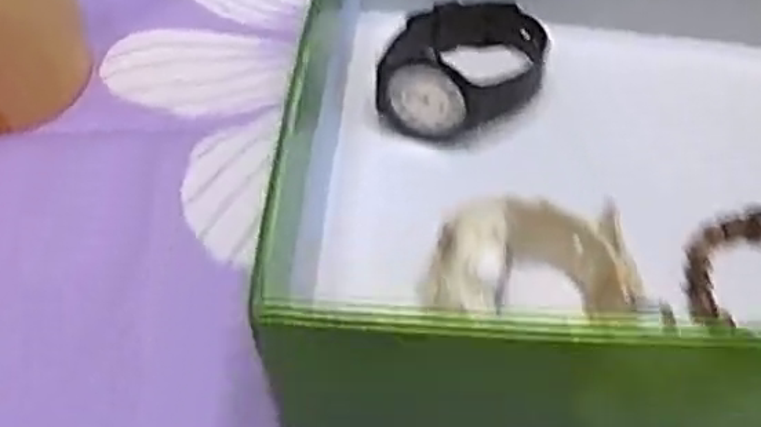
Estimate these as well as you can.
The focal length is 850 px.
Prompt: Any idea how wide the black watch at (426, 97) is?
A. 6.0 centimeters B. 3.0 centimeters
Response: A

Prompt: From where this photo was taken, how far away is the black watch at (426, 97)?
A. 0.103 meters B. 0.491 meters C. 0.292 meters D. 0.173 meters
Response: C

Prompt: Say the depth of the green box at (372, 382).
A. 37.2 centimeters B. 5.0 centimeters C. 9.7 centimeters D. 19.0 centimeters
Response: D

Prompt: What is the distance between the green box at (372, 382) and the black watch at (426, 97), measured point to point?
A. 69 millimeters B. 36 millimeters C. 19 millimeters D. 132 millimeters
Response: D

